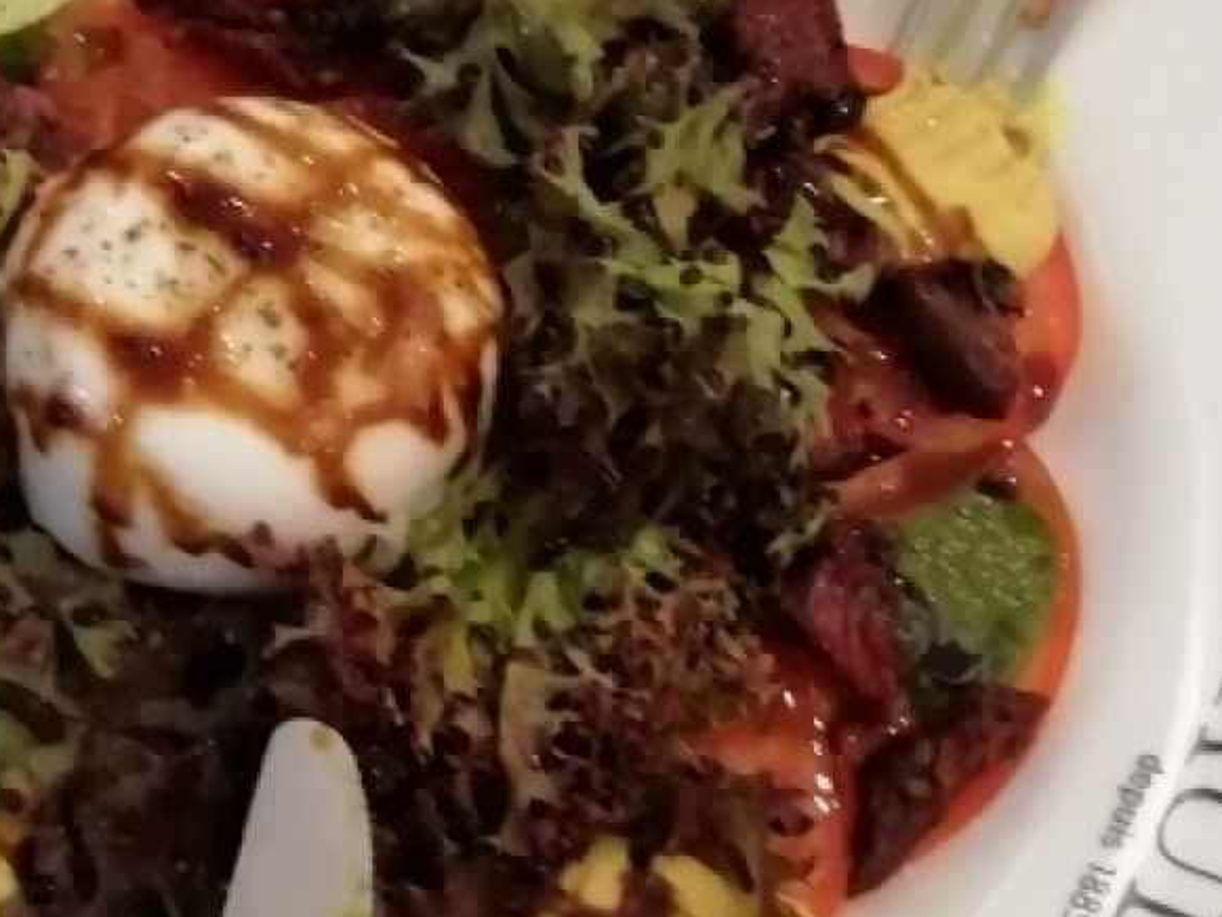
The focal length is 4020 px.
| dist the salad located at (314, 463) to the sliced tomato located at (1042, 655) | 9.4 cm |
